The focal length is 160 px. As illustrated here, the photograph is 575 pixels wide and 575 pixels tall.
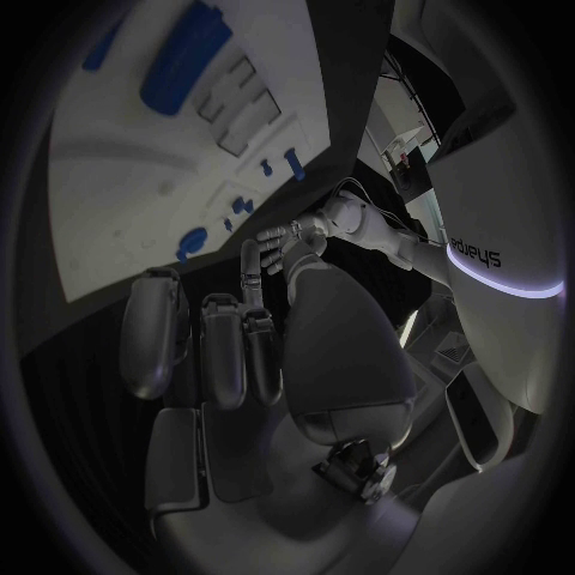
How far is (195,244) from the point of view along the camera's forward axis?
0.288m

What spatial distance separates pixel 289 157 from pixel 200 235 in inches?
7.80

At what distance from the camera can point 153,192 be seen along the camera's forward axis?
12.6 cm

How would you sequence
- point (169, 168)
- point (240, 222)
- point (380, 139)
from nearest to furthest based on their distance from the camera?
point (169, 168)
point (240, 222)
point (380, 139)

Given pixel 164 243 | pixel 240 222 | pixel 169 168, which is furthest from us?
pixel 240 222

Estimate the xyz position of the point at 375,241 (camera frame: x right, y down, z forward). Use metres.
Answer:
(0.299, -0.119, 0.468)

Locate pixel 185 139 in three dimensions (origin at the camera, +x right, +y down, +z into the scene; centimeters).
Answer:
(-9.3, -11.2, 11.2)

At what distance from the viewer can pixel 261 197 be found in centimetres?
34.0

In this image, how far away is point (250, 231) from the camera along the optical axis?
1.676 ft

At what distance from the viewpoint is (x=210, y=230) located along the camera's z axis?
31.7 cm

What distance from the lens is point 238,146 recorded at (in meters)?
0.149

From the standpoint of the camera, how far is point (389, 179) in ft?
3.940

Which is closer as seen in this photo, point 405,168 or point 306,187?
point 306,187

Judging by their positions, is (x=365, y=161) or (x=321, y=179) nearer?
(x=321, y=179)

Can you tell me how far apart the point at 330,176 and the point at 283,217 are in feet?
0.702

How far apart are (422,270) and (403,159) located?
1.293m

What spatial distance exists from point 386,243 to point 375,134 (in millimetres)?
1305

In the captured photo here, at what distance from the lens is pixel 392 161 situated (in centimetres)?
116.5

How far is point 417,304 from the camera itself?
3.890 feet

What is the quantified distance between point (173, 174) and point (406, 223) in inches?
63.68

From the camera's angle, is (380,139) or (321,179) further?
(380,139)

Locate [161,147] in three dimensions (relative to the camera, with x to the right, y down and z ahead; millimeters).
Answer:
(-110, -101, 100)

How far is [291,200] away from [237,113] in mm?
396
